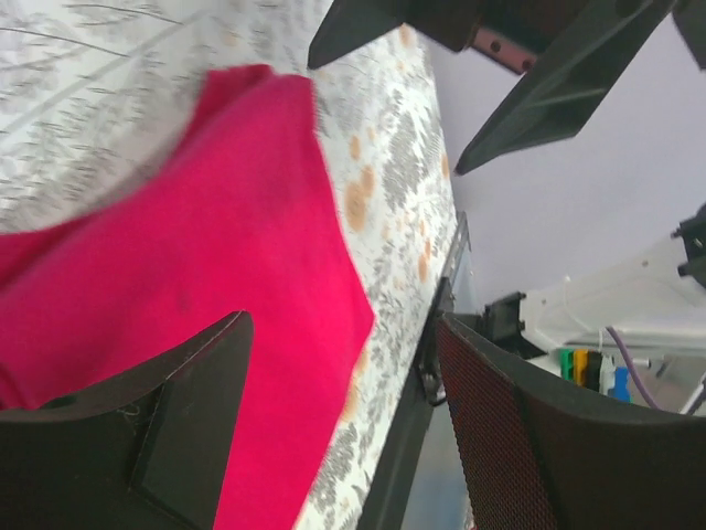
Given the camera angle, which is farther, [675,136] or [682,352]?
[682,352]

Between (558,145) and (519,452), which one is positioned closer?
(519,452)

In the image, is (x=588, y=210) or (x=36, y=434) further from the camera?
(x=588, y=210)

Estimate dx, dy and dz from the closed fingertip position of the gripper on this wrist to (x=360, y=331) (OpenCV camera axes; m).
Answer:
(0.014, 0.031, 0.190)

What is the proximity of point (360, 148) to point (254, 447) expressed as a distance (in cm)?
28.8

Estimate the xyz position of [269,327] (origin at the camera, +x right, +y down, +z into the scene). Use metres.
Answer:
(-0.041, 0.032, 0.238)

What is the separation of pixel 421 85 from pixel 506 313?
0.333m

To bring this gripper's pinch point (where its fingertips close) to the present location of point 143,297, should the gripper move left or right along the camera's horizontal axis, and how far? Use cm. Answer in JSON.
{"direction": "left", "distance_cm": 7.8}

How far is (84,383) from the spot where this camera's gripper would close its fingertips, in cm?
9.2

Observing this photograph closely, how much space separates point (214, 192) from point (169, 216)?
2.8 cm

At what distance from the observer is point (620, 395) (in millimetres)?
2556

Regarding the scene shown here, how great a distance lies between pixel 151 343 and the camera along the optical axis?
0.568 ft

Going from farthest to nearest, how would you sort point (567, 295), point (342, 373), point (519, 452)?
point (567, 295) → point (342, 373) → point (519, 452)

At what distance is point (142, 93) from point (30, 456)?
190mm

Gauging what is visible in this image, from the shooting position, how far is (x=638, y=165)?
0.667 meters

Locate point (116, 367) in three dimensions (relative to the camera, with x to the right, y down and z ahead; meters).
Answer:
(-0.085, 0.037, 0.161)

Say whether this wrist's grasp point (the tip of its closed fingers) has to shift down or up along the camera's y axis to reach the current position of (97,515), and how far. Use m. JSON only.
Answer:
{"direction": "down", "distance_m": 0.019}

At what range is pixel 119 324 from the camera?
0.161 metres

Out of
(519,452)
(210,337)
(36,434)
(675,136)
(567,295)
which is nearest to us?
(36,434)

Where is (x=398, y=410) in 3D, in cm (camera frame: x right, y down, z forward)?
(6.3, 16.3, 50.1)

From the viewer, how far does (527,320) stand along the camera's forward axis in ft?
1.742

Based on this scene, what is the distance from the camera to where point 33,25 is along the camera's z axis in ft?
0.515

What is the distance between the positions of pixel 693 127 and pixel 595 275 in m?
0.330

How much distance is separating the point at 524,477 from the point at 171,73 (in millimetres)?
225

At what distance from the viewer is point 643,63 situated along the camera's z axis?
58.9cm

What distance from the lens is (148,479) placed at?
0.074 m

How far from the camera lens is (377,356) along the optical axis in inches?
17.58
